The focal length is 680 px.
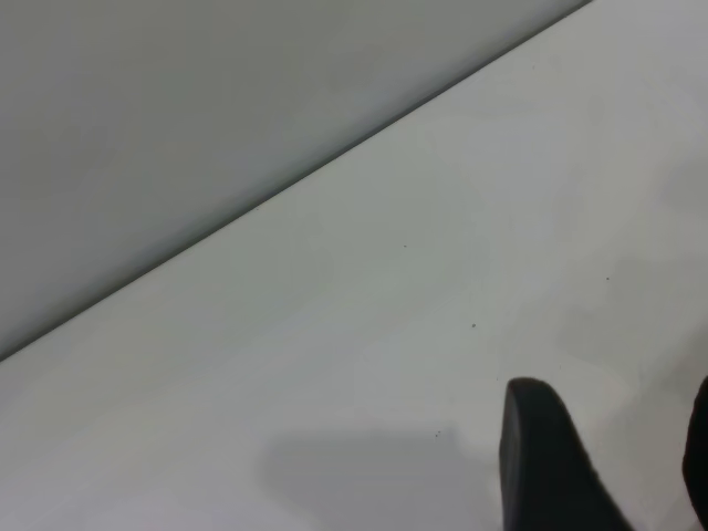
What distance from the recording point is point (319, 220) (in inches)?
15.20

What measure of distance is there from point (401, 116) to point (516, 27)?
0.09 metres

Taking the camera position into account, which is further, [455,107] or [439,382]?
[455,107]

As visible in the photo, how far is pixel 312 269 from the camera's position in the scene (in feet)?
1.23

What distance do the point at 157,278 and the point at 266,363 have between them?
8.3 centimetres

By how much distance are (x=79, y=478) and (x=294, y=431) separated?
111 millimetres

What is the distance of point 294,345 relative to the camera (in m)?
0.36

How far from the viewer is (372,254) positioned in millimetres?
374

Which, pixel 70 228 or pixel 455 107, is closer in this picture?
pixel 70 228

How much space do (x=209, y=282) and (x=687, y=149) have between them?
0.28 metres

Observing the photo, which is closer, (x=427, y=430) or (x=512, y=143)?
(x=427, y=430)

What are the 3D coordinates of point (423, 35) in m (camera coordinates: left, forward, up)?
(-0.035, 0.383, 0.134)

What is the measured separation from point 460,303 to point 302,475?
120 millimetres

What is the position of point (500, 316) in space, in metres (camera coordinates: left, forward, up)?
(-0.073, 0.356, -0.023)

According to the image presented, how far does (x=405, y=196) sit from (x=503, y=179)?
0.06 metres

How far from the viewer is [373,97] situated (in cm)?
40.4

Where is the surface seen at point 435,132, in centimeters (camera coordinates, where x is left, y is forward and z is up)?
(-4.4, 40.1, 8.4)

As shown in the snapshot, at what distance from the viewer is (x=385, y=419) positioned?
13.46 inches

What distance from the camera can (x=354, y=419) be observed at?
343mm

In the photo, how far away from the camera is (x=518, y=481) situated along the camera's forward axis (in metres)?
0.09

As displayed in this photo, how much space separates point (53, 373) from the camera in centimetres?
36.7
